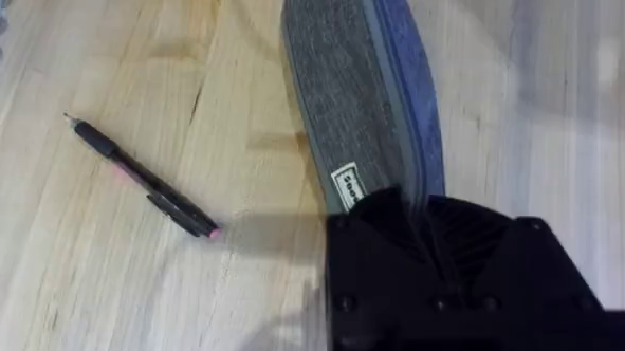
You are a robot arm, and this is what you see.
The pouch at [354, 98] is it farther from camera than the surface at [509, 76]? no
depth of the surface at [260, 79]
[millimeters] 296mm
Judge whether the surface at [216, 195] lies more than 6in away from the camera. yes
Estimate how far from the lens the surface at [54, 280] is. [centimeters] 26.4cm
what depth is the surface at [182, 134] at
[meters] 0.286m
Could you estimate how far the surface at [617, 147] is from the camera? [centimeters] 27.9cm
